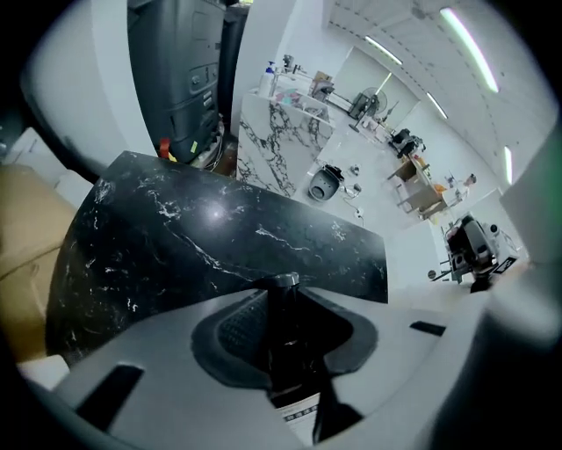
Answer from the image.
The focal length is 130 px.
Need depth of the black marble counter at pixel (220, 229) from the camera. Answer in cm. Number only.
13.3
What is the depth value of point (316, 134)? Answer in cm. Number only.
56.4
hey which is further back, point (349, 127) or point (248, 114)
point (349, 127)
Which one is farther, camera-wise: point (392, 192) or point (339, 119)?
point (339, 119)
What's the spatial distance between point (248, 114) and the black marble counter at pixel (220, 229)? Answer in cm. Number only.
68.4
Guess how far point (326, 246) is from the lens. Answer in cm. Number only.
16.4
Along the viewing direction, how far away is point (348, 290)? Answer in cm. Number only.
14.7
How far apart, point to point, are point (392, 192) and point (349, 127)? Answer in cm. Number only.
238.2
